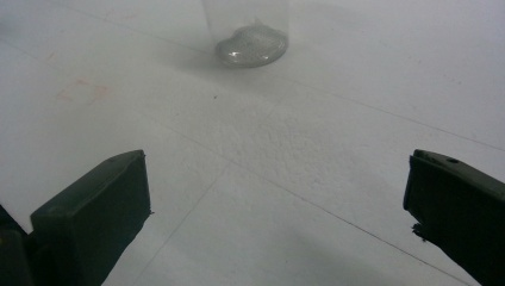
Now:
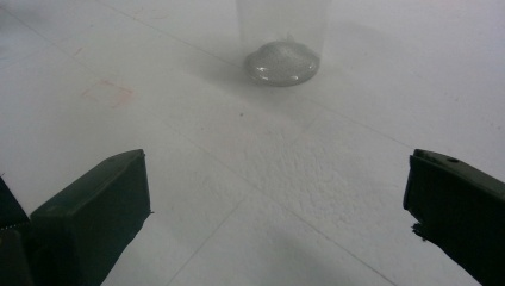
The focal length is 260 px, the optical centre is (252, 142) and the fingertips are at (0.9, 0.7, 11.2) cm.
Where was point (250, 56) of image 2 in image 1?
[220, 43]
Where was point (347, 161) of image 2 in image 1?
[318, 128]
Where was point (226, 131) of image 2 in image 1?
[201, 114]
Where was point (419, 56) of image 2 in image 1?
[383, 26]
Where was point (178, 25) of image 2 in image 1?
[148, 22]
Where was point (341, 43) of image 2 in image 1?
[308, 23]
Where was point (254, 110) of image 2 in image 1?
[227, 91]
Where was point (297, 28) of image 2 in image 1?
[263, 11]
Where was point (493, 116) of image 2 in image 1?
[454, 72]
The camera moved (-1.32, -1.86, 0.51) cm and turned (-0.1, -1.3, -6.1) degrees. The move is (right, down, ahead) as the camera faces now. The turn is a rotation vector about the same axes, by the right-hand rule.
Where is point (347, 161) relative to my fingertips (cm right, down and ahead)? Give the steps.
Match in image 1: (318, 128)
Lens distortion: small
Without the rotation = (318, 128) rotated by (0.1, 1.3, 6.1) degrees = (325, 135)
Parallax in y = 135 - 161 = -26 px
Pixels from centre = 135 - 142 = -7 px
Depth = (focal length * move down - pixels from centre * move ahead) / parallax = (260 * (-1.86) - (-7) * 0.51) / (-26) = (-483.6 - (-3.57)) / (-26) = -480.03 / (-26) = 18.5 cm
Right of the camera = (x - centre x) * depth / focal length = (347 - 252) * 18.5 / 260 = 6.8 cm
Down from the camera = (y - centre y) * depth / focal length = (161 - 142) * 18.5 / 260 = 1.4 cm
Offset = (right, down, depth) - fingertips = (6.8, 1.4, 18.5) - (0.9, 0.7, 11.2) = (5.9, 0.7, 7.3) cm
Is that point where the fingertips would close? no
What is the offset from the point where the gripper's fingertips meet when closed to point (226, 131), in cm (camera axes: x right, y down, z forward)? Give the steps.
Match in image 1: (201, 114)
Lens distortion: small
Without the rotation = (201, 114) rotated by (0.1, 1.3, 6.1) degrees = (210, 109)
Parallax in y = 109 - 131 = -22 px
Pixels from centre = 109 - 142 = -33 px
Depth = (focal length * move down - pixels from centre * move ahead) / parallax = (260 * (-1.86) - (-33) * 0.51) / (-22) = (-483.6 - (-16.83)) / (-22) = -466.77 / (-22) = 21.2 cm
Right of the camera = (x - centre x) * depth / focal length = (226 - 252) * 21.2 / 260 = -2.1 cm
Down from the camera = (y - centre y) * depth / focal length = (131 - 142) * 21.2 / 260 = -0.9 cm
Offset = (right, down, depth) - fingertips = (-2.1, -0.9, 21.2) - (0.9, 0.7, 11.2) = (-3.0, -1.6, 10.0) cm
Is that point where the fingertips would close? no
